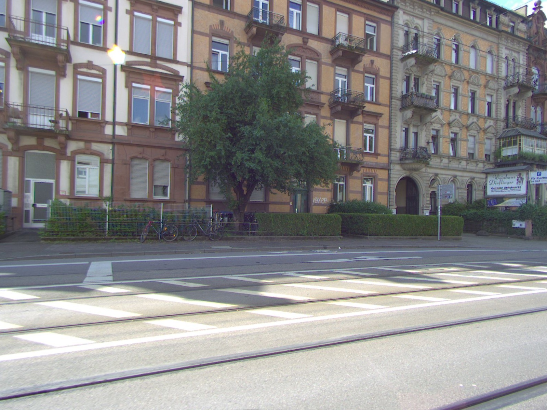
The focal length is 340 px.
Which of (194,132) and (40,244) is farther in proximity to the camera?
(194,132)

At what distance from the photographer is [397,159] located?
25.6 m

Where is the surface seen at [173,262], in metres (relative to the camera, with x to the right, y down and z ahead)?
(-2.63, 1.45, 8.67)

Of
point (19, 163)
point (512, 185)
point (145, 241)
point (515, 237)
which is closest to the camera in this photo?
point (145, 241)

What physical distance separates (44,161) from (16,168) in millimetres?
1173

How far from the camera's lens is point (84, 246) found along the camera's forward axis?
10861 millimetres

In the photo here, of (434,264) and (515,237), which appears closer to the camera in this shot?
(434,264)

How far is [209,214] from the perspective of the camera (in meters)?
14.1

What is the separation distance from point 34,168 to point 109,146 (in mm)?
3522

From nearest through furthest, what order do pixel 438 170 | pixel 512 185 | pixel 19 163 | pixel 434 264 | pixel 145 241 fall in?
pixel 434 264, pixel 145 241, pixel 19 163, pixel 512 185, pixel 438 170

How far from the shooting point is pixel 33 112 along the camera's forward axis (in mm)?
15540

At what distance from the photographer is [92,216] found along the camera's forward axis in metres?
12.8

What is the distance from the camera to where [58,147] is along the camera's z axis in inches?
620

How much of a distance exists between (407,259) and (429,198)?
64.6 feet

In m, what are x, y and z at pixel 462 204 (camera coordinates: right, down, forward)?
(15.37, -0.07, 28.42)

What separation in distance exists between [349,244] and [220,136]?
7.03m

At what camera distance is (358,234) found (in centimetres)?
1810

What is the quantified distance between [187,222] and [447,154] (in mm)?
23304

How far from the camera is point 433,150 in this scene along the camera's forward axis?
28061 mm

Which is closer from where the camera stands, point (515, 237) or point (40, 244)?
point (40, 244)

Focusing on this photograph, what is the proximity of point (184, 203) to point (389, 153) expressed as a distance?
15549 mm

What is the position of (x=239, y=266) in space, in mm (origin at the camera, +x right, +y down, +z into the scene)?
(-859, 1486, 8392)

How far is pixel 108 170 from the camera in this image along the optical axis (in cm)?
1687
